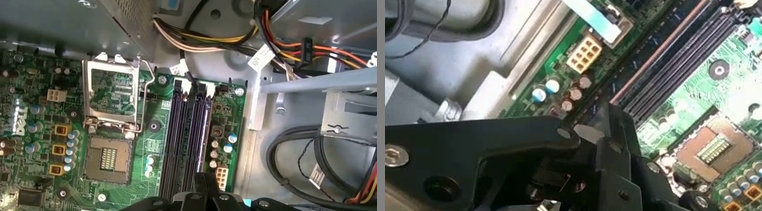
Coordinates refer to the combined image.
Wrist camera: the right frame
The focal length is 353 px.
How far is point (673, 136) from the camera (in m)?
0.225
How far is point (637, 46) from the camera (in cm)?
18.4
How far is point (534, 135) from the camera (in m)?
0.103
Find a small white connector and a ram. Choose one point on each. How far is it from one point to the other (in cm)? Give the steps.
Small white connector: at (584, 56), depth ~ 18.7 cm
Ram: at (659, 45), depth ~ 16.3 cm
Difference in the image plane ~ 3.6 cm
Depth difference = 18.7 - 16.3 = 2.4 cm
Total distance = sqrt(difference in the image plane**2 + depth difference**2) = sqrt(3.6**2 + 2.4**2) = 4.3 cm
